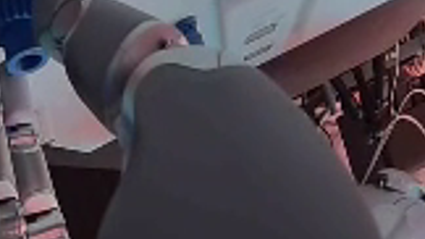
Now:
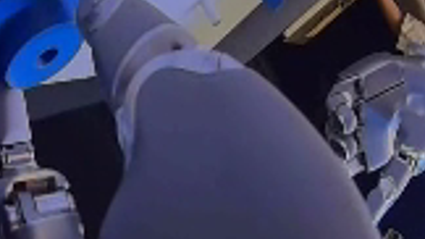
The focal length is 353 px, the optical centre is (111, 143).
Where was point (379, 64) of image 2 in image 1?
hidden
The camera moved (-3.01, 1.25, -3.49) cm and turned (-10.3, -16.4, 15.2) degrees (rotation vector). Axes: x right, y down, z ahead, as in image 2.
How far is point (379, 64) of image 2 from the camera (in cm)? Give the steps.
In image 1: hidden, so can't triangulate
Estimated depth ~ 27.4 cm
